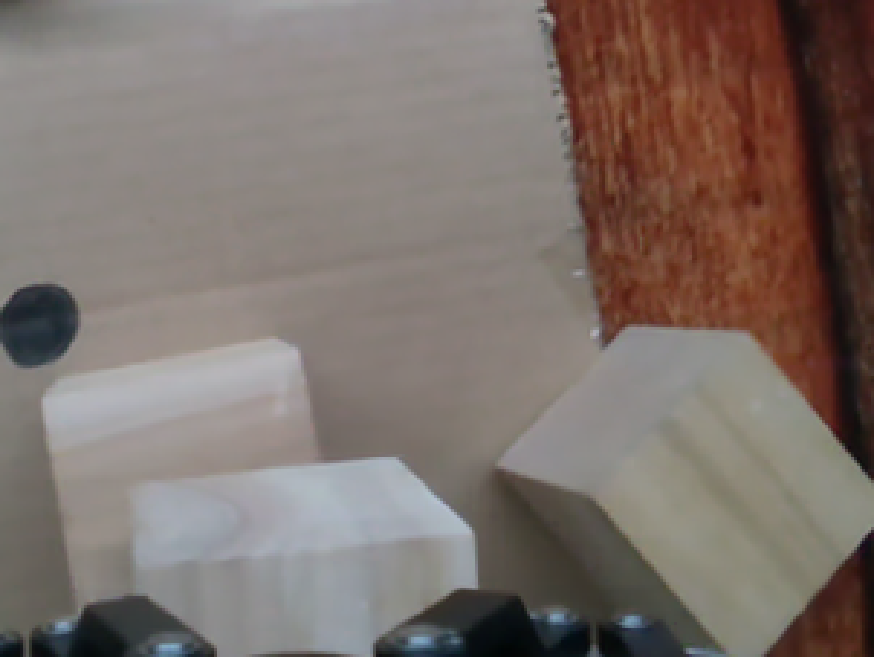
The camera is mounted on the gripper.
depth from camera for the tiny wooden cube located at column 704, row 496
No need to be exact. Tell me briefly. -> The tiny wooden cube located at column 704, row 496 sits about 317 millimeters away.
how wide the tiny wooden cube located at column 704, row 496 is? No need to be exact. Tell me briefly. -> Probably around 79 millimeters.
